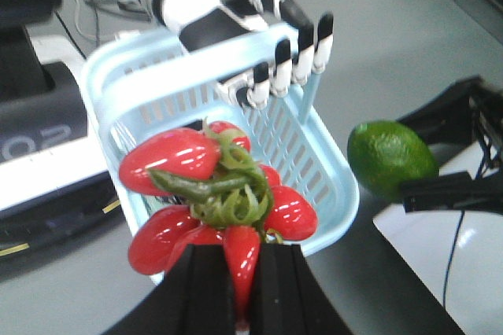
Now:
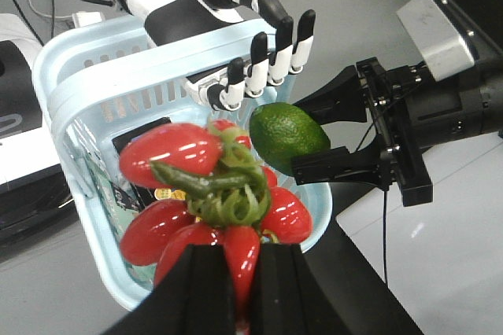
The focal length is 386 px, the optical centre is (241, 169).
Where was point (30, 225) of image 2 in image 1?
[78, 228]
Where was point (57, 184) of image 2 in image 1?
[102, 190]
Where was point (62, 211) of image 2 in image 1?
[108, 216]
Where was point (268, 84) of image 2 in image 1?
[291, 82]
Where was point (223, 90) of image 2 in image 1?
[250, 89]
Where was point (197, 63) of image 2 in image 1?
[226, 66]
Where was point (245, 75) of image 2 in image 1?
[270, 76]
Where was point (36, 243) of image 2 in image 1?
[84, 246]
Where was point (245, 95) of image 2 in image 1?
[271, 93]
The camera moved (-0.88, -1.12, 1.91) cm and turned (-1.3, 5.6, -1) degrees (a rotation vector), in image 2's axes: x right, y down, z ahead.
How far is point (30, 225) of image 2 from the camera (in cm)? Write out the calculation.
Same point in image 1: (78, 228)
Lens distortion: small
With the camera's turn undone = (78, 228) rotated by (1.3, -5.6, 1) degrees = (31, 218)
Shift in y = 218 − 225 = -7 px, too small to triangulate
Estimated depth ≈ 88.4 cm
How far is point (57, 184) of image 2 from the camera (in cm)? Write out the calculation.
Same point in image 1: (102, 190)
Lens distortion: small
With the camera's turn undone = (102, 190) rotated by (1.3, -5.6, 1) degrees = (58, 179)
Shift in y = 179 − 184 = -5 px, too small to triangulate
Estimated depth ≈ 88.5 cm
